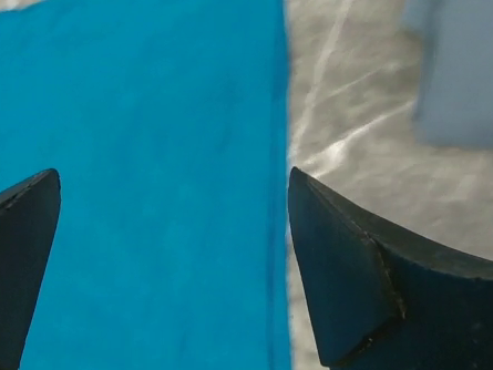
How far is the fingertip position from the fabric at column 470, row 1? Answer in cm. 20.7cm
How far is the fingertip position from the blue cloth at column 142, row 89? Answer in cm. 18.9cm
